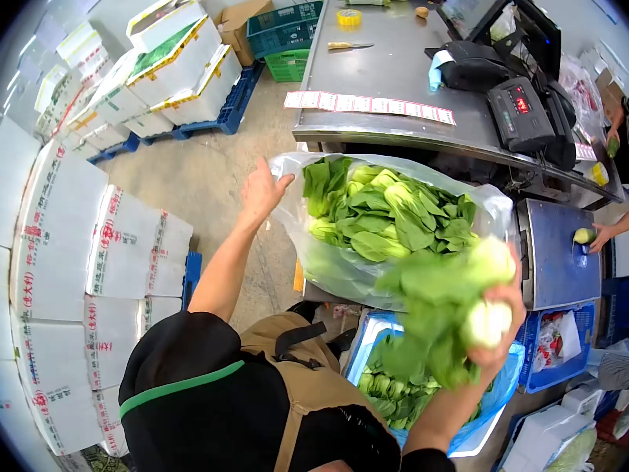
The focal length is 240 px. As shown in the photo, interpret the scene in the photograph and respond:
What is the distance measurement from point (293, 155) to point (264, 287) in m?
1.055

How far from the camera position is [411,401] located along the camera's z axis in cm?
64.3

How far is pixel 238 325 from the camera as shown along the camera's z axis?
1406 mm

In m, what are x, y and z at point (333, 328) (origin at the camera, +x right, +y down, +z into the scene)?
(0.101, 0.507, 1.264)

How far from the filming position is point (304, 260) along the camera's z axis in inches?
22.35

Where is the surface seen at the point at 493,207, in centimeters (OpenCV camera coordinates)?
(25.6, -4.2, 27.7)

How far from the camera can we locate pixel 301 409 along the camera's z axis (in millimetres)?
173

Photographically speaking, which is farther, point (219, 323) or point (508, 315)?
point (219, 323)

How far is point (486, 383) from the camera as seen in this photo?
232 millimetres

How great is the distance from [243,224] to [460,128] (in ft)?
2.147

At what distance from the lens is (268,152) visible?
1.600m

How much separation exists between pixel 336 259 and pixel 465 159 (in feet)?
3.573

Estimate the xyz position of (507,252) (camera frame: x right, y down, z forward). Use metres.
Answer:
(0.200, 0.017, 0.191)

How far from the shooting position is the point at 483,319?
18.7 cm

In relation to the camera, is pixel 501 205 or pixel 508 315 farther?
pixel 501 205

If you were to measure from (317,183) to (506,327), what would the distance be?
0.458 meters

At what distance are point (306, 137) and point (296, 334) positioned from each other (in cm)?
51.6

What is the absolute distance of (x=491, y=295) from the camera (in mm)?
189

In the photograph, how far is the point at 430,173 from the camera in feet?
1.839

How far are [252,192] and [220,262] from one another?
0.427 ft

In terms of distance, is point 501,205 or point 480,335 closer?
point 480,335
